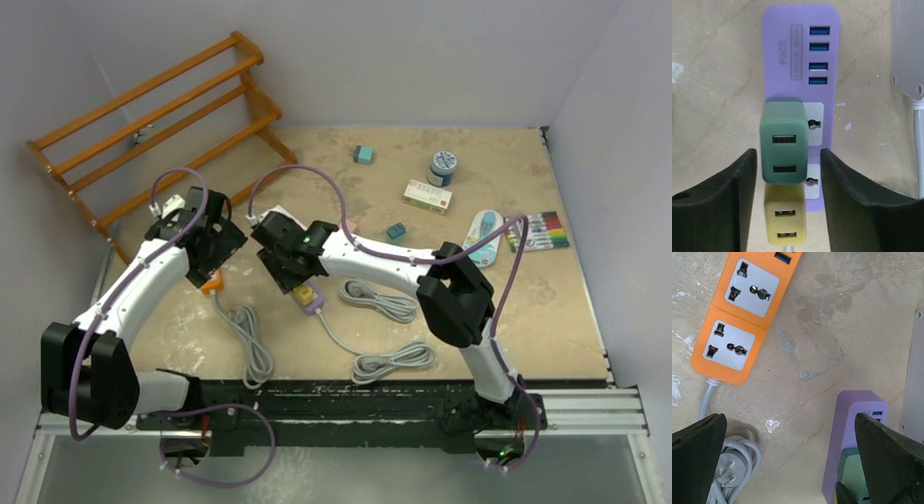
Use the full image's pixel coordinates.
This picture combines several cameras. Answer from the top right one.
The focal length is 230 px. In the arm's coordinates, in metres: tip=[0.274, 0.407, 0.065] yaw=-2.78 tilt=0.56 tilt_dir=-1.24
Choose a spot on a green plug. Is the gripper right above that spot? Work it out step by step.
Green plug: pixel (784, 142)
Going straight down, the gripper lands at: (788, 153)
Offset right in the image ≈ -0.003 m
Offset up in the image ≈ 0.018 m
Image right, in the arm's axes = (cos(yaw), sin(yaw)) = (cos(-2.78), sin(-2.78)) = (-0.935, -0.354)
Image up, in the arm's axes = (-sin(yaw), cos(yaw)) = (0.354, -0.935)
Move = offset right × image right + offset up × image up = -0.003 × (-0.935, -0.354) + 0.018 × (0.354, -0.935) = (0.009, -0.016) m
New position = tip + move = (0.274, 0.407) + (0.009, -0.016) = (0.283, 0.391) m
Length of the move = √(0.009² + (-0.016)²) = 0.018 m
Lined up (within 0.02 m)? 0.018 < 0.02, so yes
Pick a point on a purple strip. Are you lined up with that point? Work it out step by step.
Purple strip: pixel (800, 31)
Going straight down, the gripper lands at: (788, 153)
Offset right in the image ≈ 0.008 m
Offset up in the image ≈ 0.075 m
Image right, in the arm's axes = (cos(yaw), sin(yaw)) = (cos(-2.78), sin(-2.78)) = (-0.935, -0.354)
Image up, in the arm's axes = (-sin(yaw), cos(yaw)) = (0.354, -0.935)
Move = offset right × image right + offset up × image up = 0.008 × (-0.935, -0.354) + 0.075 × (0.354, -0.935) = (0.019, -0.073) m
New position = tip + move = (0.274, 0.407) + (0.019, -0.073) = (0.293, 0.334) m
Length of the move = √(0.019² + (-0.073)²) = 0.075 m
Lined up (within 0.02 m)? 0.075 ≥ 0.02, so no
